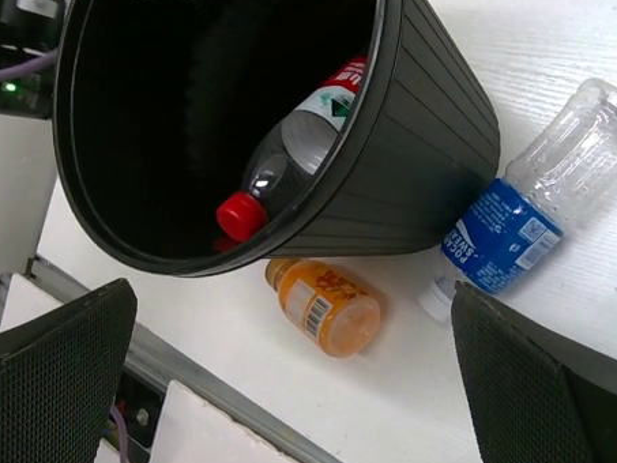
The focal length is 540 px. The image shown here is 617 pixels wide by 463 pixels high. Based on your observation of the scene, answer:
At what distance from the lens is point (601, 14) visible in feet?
1.344

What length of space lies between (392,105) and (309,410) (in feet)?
1.212

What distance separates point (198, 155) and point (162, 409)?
1.183 ft

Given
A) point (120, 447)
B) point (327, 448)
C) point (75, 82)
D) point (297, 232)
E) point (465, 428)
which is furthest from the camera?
point (120, 447)

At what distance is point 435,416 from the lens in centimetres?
45.4

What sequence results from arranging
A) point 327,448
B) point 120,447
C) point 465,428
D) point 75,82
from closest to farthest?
point 75,82 < point 465,428 < point 327,448 < point 120,447

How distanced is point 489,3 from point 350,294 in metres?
0.281

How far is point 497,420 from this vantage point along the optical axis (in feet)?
0.366

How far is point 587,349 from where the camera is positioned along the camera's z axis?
0.094 metres

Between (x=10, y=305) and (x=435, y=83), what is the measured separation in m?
0.802

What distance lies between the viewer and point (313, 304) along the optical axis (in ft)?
1.478

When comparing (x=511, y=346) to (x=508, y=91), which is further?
(x=508, y=91)

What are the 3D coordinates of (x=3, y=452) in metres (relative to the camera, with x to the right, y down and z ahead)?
(-0.051, 0.037, 0.089)

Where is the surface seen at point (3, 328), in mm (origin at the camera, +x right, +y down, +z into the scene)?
(-486, 155, 849)

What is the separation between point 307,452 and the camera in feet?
1.723

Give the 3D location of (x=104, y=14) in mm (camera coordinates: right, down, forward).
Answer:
(-134, -142, 348)

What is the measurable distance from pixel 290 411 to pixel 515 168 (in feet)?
1.063

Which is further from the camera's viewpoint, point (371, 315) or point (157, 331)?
point (157, 331)

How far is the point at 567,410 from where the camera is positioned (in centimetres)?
8.1

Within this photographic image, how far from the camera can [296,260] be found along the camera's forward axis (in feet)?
1.650

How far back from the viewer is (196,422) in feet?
1.980

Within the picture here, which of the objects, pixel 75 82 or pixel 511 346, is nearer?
pixel 511 346

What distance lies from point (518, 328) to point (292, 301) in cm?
37.1
